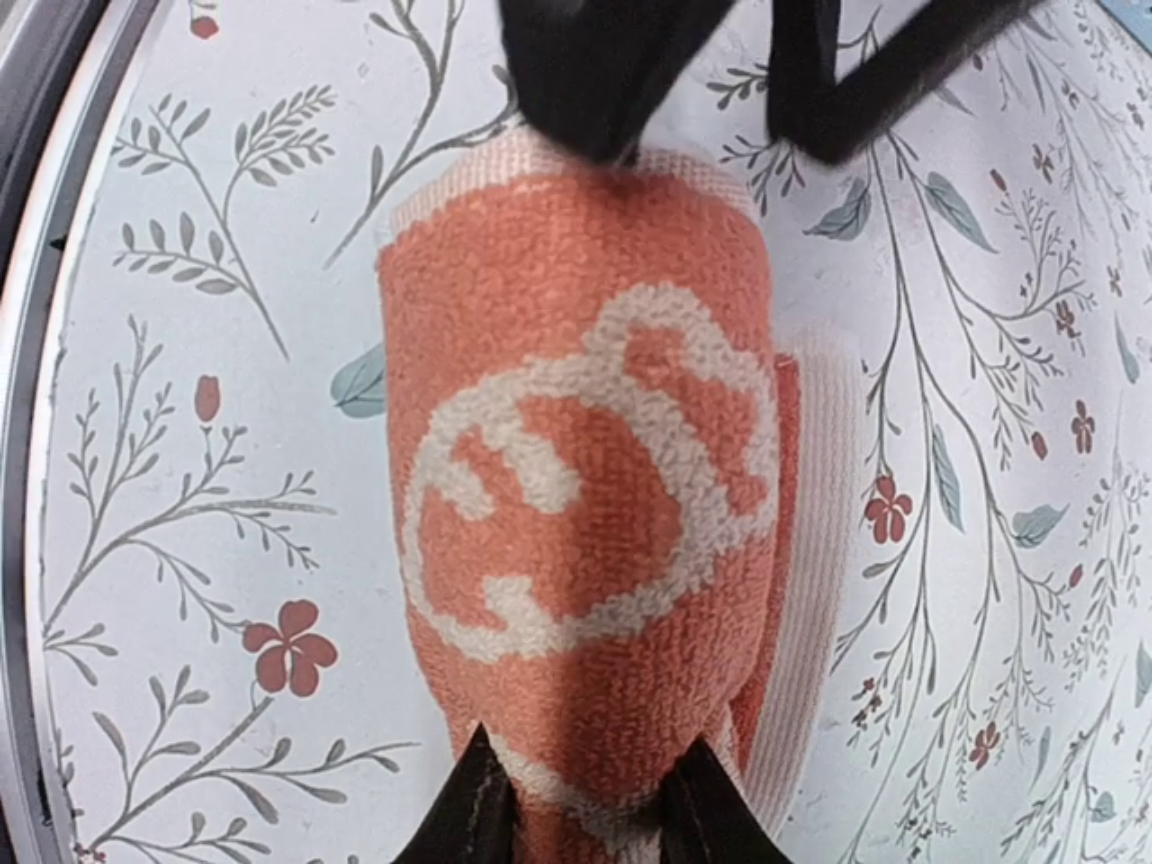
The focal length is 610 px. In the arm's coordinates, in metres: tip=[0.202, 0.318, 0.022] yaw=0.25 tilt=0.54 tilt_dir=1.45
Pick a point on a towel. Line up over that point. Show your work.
Towel: pixel (605, 431)
Spot straight below the gripper: (587, 741)
Gap right in the picture ≈ -0.004 m
Gap up in the picture ≈ 0.050 m
Picture right, in the arm's axes = (cos(yaw), sin(yaw)) = (cos(0.25), sin(0.25)) = (0.969, 0.247)
Picture up, in the arm's axes = (-sin(yaw), cos(yaw)) = (-0.247, 0.969)
Move = gap right * picture right + gap up * picture up = -0.004 * (0.969, 0.247) + 0.050 * (-0.247, 0.969) = (-0.016, 0.047) m
New position = tip + move = (0.202, 0.318) + (-0.016, 0.047) = (0.186, 0.365) m
Distance to move = sqrt((-0.016)^2 + 0.047^2) = 0.050 m
Already lined up (within 0.02 m)? 0.050 >= 0.02, so no
